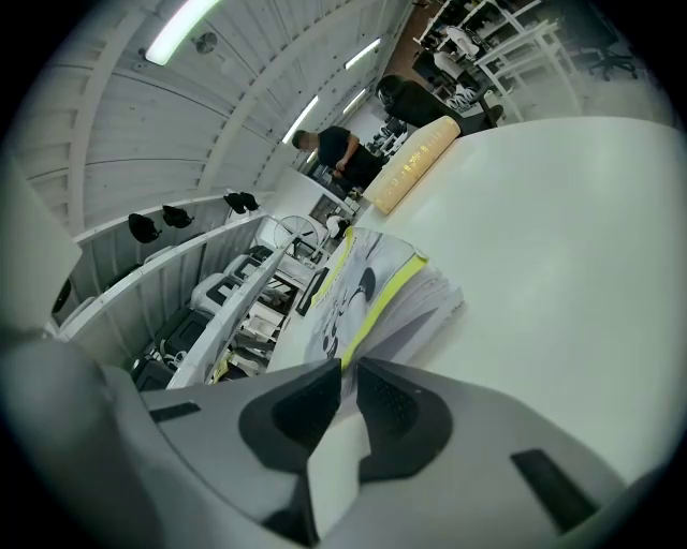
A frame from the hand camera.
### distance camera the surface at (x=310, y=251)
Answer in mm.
approximately 2812 millimetres

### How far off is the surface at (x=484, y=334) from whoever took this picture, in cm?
approximately 6.9 centimetres

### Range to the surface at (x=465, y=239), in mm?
approximately 112 millimetres

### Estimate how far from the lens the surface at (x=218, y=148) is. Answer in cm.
approximately 166.2 centimetres

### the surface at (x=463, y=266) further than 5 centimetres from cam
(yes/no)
yes

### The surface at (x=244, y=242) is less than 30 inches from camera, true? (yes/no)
no

